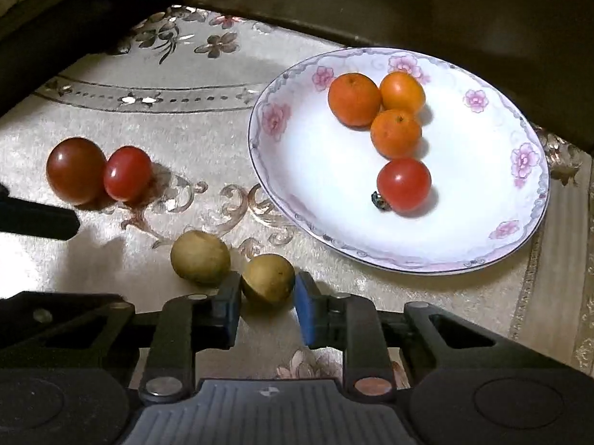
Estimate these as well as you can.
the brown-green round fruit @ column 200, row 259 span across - 3.0 centimetres
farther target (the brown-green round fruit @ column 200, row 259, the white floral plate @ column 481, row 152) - The white floral plate
